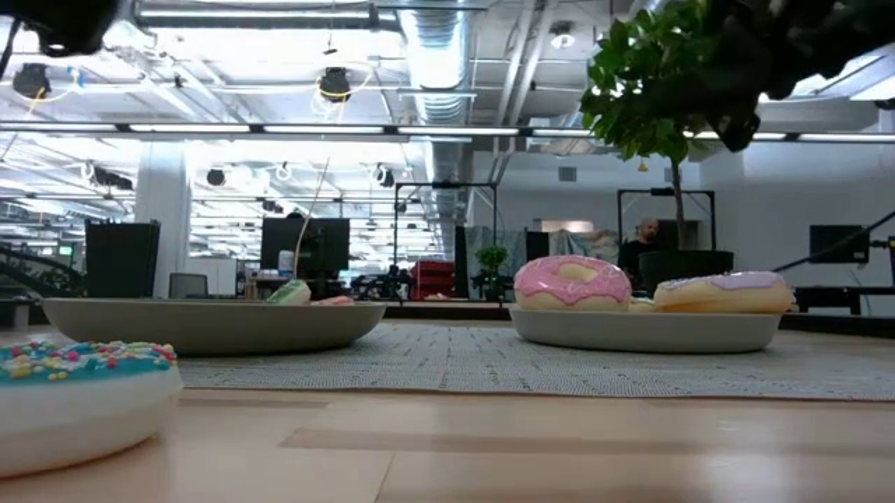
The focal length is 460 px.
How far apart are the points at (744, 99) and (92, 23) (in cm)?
46.8
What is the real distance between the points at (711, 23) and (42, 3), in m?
0.503
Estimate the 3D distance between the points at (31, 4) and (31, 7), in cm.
0.2
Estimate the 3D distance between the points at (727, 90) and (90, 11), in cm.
44.3
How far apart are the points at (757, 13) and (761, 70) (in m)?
0.062
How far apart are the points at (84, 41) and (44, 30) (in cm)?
1.9
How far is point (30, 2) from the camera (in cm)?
26.2
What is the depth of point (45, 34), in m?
0.282
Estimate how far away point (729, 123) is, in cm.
44.1
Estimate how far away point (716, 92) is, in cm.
36.3
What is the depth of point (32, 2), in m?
0.262
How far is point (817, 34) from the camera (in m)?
0.345
